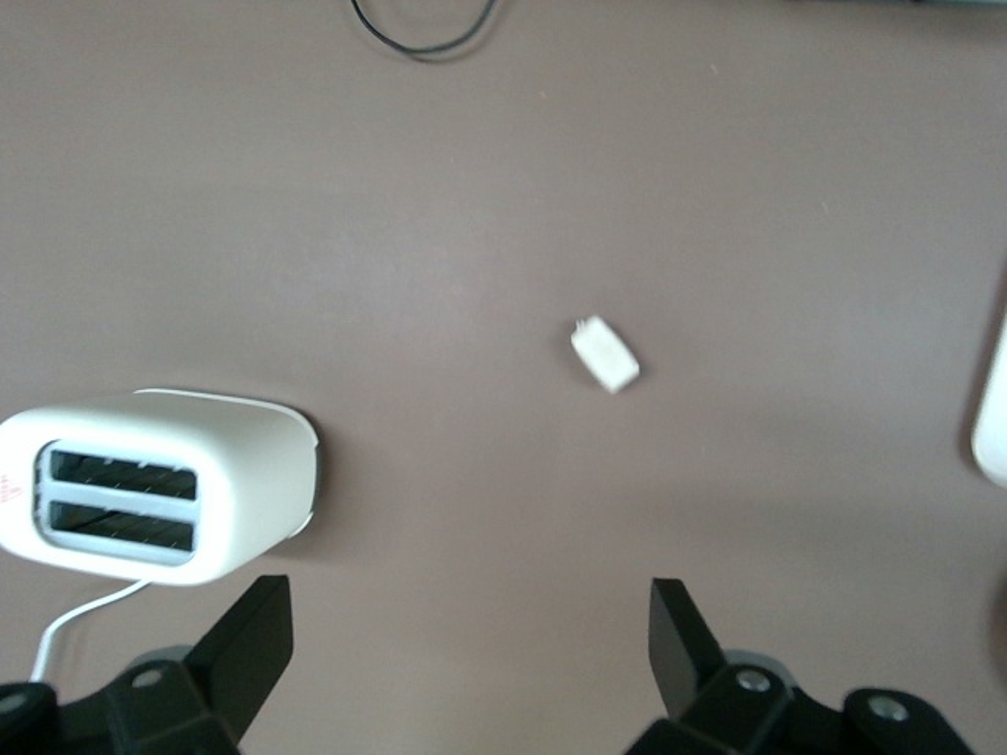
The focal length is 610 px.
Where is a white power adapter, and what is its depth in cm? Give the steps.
Pixel: (606, 354)
Endpoints: (579, 321), (627, 384)
Size in pixels = sqrt((627 - 579)**2 + (384 - 321)**2) = 79 px
Physical size ~ 7.5 cm
Distance from the camera = focal length * physical size / size in pixels = 610 * 7.5 / 79 = 57.9 cm
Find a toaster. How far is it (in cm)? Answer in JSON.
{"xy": [158, 488], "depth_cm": 49.8}
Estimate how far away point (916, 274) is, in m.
0.538
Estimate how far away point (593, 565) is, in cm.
59.5
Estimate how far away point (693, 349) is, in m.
0.568
